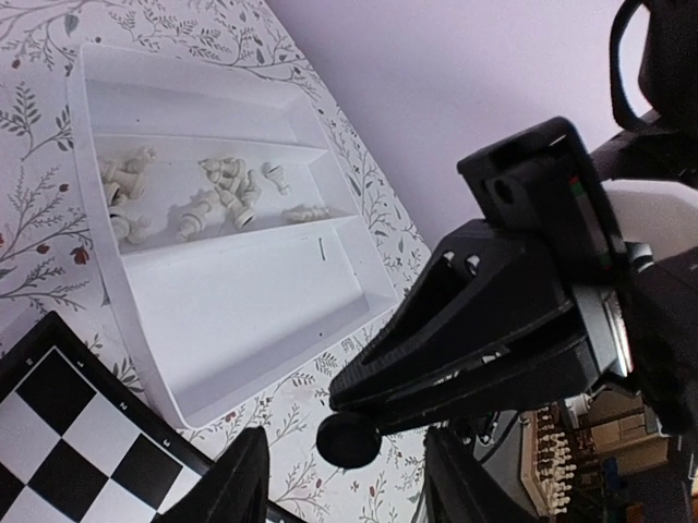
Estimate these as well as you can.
- the white tray at (224, 311) lateral side vs the fingertips: left
- the white tray at (224, 311) approach-axis distance ahead of gripper: 6 in
